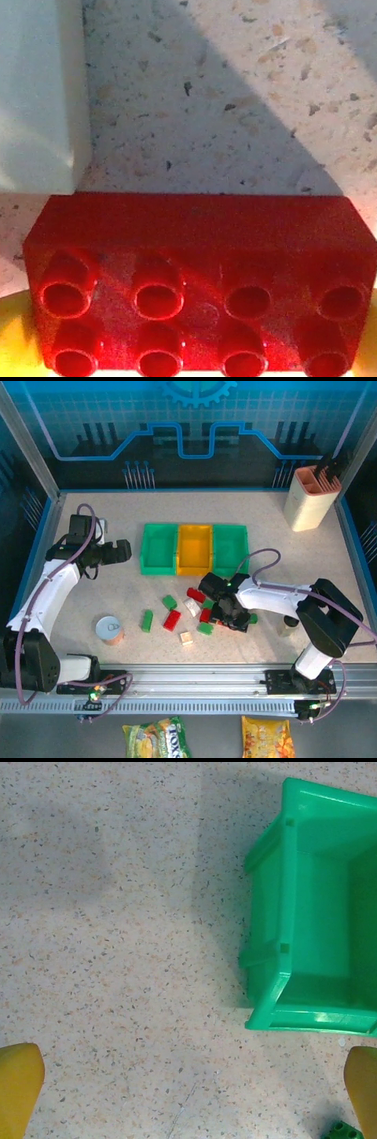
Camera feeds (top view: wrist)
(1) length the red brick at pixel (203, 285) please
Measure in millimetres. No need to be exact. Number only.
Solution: 63
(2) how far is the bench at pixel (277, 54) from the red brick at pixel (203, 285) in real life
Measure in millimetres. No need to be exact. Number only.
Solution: 45
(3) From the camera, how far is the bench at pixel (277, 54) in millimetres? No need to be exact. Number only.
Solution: 78
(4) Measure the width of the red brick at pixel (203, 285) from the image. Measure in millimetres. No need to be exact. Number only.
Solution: 36
